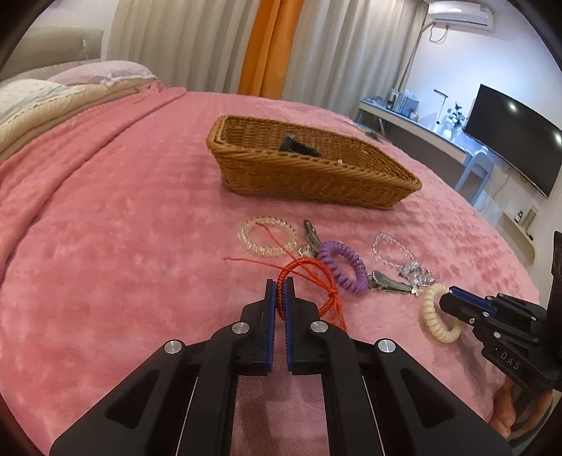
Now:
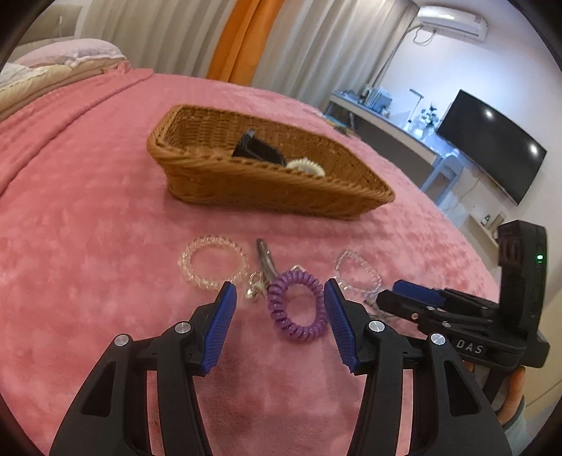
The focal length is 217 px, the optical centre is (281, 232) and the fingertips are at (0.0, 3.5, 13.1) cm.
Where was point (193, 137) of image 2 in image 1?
[239, 143]
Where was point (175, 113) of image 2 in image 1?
[223, 122]
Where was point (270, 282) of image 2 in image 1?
[317, 250]
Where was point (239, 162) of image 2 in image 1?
[286, 155]
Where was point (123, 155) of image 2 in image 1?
[176, 158]
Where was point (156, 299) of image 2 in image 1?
[218, 262]
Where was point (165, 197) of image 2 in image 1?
[221, 190]
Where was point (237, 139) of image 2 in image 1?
[278, 144]
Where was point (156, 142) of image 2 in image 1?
[214, 141]
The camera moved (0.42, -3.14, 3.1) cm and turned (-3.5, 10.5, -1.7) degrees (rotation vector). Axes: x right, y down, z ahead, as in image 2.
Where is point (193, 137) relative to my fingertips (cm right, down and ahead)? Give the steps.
In image 1: (239, 143)
Lens distortion: too large to triangulate
Estimated depth ≈ 27.3 cm
Right of the camera ≈ -12.6 cm
Down from the camera ≈ -13.7 cm
Offset = (right, down, depth) − fingertips = (-12.6, -13.7, 27.3) − (0.0, 3.5, 13.1) = (-12.6, -17.2, 14.2) cm
Between the fingers? no
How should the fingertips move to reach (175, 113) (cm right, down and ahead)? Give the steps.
In image 1: (223, 122)
Lens distortion: too large to triangulate
Estimated depth ≈ 20.8 cm
Right of the camera ≈ -12.6 cm
Down from the camera ≈ -14.2 cm
Offset = (right, down, depth) − fingertips = (-12.6, -14.2, 20.8) − (0.0, 3.5, 13.1) = (-12.6, -17.7, 7.7) cm
Between the fingers? no
